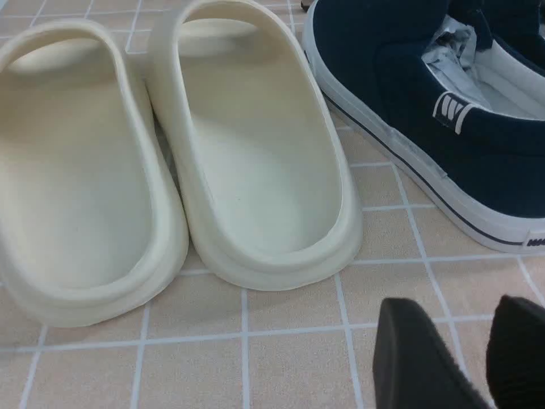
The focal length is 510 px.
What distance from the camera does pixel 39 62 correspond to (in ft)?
1.055

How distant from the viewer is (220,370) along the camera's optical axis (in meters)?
0.225

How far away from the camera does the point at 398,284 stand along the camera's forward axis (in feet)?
0.847

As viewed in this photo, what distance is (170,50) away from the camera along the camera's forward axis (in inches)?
11.15

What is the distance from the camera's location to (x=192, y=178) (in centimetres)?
26.3

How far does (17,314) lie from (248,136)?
0.161 meters

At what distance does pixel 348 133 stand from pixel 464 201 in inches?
3.91

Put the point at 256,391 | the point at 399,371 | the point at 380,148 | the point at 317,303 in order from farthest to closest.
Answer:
1. the point at 380,148
2. the point at 317,303
3. the point at 256,391
4. the point at 399,371

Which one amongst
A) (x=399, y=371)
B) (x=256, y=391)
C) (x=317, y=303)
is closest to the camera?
(x=399, y=371)

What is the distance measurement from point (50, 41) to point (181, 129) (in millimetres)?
91

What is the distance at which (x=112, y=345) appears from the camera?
9.23 inches

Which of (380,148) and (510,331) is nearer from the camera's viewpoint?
(510,331)

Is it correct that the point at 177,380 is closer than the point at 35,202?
Yes

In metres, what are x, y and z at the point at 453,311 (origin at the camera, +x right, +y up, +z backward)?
(0.086, -0.051, -0.247)

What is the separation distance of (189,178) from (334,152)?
7.9cm

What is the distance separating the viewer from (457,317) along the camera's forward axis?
24.5cm

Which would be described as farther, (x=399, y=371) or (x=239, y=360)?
(x=239, y=360)

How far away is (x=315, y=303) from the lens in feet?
0.821

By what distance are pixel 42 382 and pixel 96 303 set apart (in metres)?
0.041

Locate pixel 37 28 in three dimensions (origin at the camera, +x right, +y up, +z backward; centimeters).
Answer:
(-12.9, 9.7, -27.9)

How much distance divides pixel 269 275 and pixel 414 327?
0.140 m

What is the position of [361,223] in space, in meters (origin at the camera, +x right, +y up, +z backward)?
(0.049, -0.011, -0.286)

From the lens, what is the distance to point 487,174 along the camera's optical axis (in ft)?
0.843
